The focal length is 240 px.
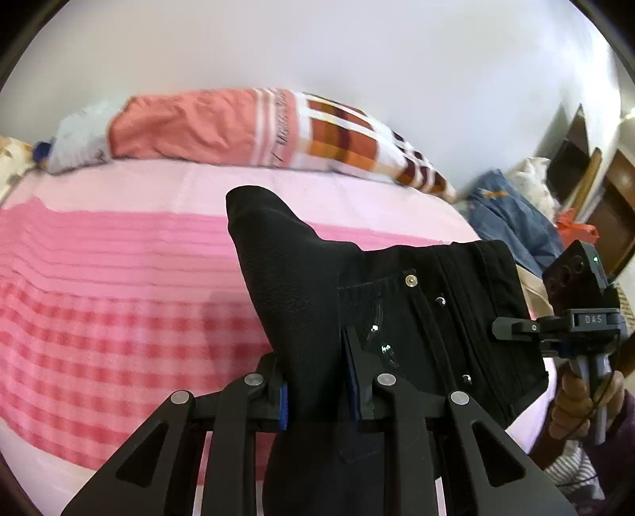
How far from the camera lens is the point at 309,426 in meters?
0.09

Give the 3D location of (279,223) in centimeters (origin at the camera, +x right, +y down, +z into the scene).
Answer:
(-1.9, -2.3, 12.0)

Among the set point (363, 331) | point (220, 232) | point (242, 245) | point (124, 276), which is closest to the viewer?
point (242, 245)

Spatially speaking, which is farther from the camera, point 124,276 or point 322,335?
point 124,276

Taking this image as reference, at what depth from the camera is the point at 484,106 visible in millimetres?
566

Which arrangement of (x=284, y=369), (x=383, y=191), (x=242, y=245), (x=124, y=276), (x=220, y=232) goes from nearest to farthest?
(x=284, y=369) < (x=242, y=245) < (x=124, y=276) < (x=220, y=232) < (x=383, y=191)

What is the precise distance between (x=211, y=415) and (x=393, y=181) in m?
0.61

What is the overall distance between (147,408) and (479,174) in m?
1.17

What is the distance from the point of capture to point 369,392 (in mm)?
71

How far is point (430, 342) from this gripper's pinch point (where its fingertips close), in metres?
0.08

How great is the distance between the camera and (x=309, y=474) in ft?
0.25

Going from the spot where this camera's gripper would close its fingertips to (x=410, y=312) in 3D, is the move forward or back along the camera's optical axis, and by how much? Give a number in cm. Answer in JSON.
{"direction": "forward", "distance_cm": 2.6}

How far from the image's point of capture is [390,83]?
0.48 meters

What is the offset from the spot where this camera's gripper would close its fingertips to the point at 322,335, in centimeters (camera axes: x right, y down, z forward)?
(0.2, -0.5, -2.4)

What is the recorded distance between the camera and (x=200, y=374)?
166mm

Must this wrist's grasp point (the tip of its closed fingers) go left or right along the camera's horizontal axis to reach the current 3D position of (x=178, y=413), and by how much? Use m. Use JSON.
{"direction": "left", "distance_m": 0.043}

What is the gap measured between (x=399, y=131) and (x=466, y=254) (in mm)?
577

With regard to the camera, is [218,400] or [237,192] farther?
[237,192]

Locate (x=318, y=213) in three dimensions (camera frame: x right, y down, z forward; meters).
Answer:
(0.000, -0.085, 0.367)

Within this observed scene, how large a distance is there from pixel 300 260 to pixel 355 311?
5.0 cm

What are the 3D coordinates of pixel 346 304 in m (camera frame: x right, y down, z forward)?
(0.017, 0.021, 0.144)

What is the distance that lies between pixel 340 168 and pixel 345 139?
0.07 metres

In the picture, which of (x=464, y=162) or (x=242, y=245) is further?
(x=464, y=162)

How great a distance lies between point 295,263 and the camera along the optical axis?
114mm

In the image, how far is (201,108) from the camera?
317 millimetres

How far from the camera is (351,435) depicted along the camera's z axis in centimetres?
9.1

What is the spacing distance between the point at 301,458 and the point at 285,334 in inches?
2.15
